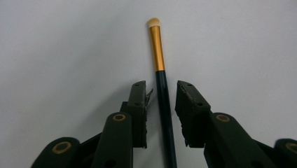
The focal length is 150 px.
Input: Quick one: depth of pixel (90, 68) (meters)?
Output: Approximately 0.115 m.
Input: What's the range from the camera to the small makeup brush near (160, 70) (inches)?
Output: Approximately 4.5 in.
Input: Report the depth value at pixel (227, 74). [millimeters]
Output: Approximately 128 mm.
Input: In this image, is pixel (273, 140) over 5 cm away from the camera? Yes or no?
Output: Yes.
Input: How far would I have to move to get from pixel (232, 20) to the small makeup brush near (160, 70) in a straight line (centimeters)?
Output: Approximately 8.3 cm.
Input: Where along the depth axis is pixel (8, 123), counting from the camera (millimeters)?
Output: Approximately 104 mm.
